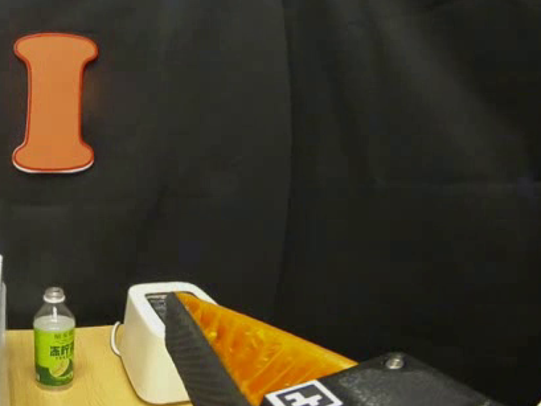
more remote of the surface at (238, 115) and the green-labelled bottle seen at (54, 343) - the surface at (238, 115)
est. distance the toaster seen at (148, 353) to the green-labelled bottle seen at (54, 343) - 134 mm
larger camera distance the toaster seen at (148, 353) or the surface at (320, 340) - the surface at (320, 340)
the surface at (76, 250) camera distance - 769 mm
closer one (the surface at (109, 42), the surface at (340, 155)) - the surface at (109, 42)
